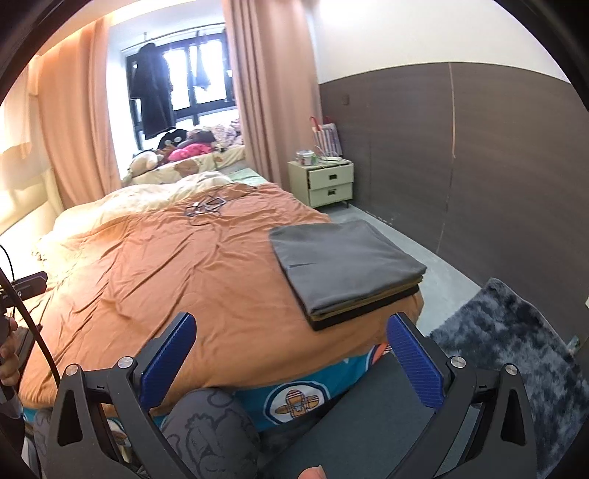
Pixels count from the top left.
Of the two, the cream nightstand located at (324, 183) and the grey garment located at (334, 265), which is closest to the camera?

That would be the grey garment.

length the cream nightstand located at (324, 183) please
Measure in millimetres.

546 millimetres.

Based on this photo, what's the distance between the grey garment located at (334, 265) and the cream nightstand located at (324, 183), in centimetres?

Straight line: 148.3 centimetres.

